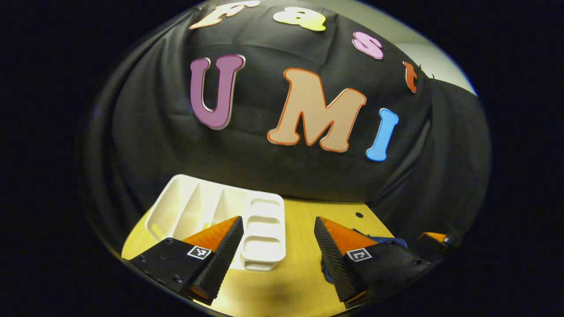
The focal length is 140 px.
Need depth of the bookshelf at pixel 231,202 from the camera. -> Approximately 39.5 cm
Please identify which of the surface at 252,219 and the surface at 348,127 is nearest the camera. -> The surface at 252,219
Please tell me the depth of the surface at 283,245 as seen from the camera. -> Approximately 25.9 cm
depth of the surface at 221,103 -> Approximately 39.4 cm
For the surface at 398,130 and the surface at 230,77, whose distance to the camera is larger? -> The surface at 398,130
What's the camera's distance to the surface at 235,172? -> Approximately 55.5 cm
